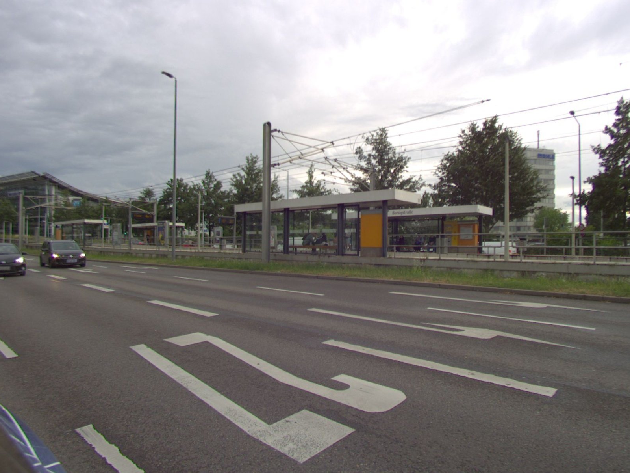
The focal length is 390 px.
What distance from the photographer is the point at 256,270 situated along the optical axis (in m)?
17.8

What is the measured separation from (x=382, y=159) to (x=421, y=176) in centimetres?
511

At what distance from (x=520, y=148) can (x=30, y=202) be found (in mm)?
59900

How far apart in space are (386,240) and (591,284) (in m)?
7.36

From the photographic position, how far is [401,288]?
11.4m

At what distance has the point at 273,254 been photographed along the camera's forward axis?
20471 millimetres

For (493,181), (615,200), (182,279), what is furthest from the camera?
(493,181)

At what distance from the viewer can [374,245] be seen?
16339 mm

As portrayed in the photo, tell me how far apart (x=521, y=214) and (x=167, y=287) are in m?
32.5

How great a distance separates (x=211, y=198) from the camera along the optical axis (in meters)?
65.4

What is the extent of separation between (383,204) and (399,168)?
2693 cm

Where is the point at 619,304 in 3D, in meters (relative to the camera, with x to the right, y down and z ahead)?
(6.46, 1.41, 8.07)

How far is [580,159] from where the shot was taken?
3116cm

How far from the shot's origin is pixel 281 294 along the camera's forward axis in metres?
10.8

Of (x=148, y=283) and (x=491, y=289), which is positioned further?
(x=148, y=283)

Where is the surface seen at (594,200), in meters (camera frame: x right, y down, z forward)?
(22.33, -2.83, 30.45)

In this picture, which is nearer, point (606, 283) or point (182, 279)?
point (606, 283)

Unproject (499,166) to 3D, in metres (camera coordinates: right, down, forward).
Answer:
(16.00, -5.90, 33.36)

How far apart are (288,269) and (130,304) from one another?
8112 millimetres

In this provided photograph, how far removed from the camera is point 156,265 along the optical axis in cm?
2433

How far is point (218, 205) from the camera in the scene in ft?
210

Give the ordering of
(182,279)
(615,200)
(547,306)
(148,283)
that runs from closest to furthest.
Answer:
(547,306)
(148,283)
(182,279)
(615,200)

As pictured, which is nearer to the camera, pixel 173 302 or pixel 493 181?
pixel 173 302
